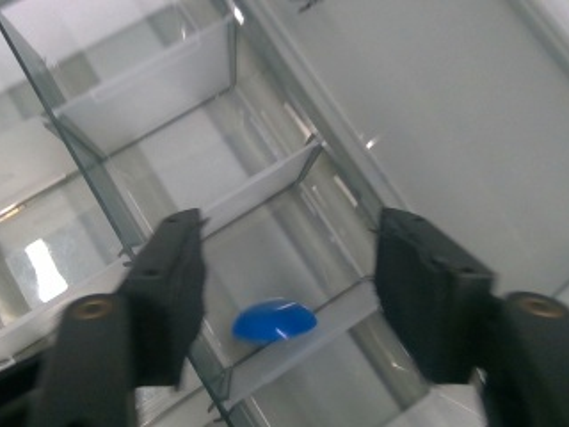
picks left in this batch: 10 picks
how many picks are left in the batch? There are 10 picks left in the batch.
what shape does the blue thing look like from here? Roughly a half-oval, domed
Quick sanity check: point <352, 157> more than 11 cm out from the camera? Yes.
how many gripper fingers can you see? Two gripper fingers are visible.
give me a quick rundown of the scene The view looks down past two dark gripper fingers onto clear and whitish compartments split by dividers. A glossy blue object sits in one of the compartments between the fingers. A plain pale grey surface fills the upper right.
